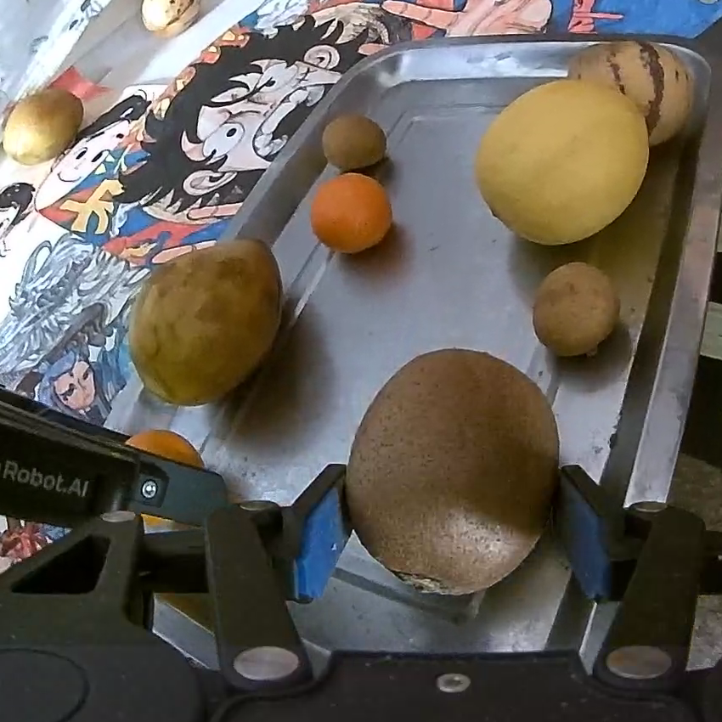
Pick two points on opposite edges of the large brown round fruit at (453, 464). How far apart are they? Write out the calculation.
Actual span: about 5.2 cm
Edges: (422, 590), (482, 351)
Apparent span = sqrt((482 - 422)^2 + (590 - 351)^2) = 246 px
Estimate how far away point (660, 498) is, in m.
0.15
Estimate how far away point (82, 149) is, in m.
0.40
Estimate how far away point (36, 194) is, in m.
0.39
